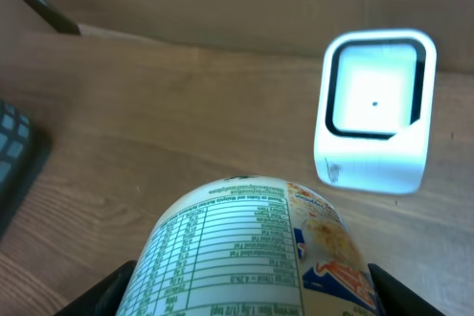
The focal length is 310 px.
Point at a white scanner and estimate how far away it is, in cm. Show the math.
Position in the image: (379, 61)
Edges: (366, 189), (383, 30)
Span in pixels = sqrt((383 - 366)^2 + (189 - 30)^2) = 160 px
Real span: about 14.0 cm
Depth = focal length * real span / span in pixels = 310 * 14.0 / 160 = 27.1 cm
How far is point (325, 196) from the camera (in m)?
0.315
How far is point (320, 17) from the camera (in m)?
0.335
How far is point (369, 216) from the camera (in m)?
0.292
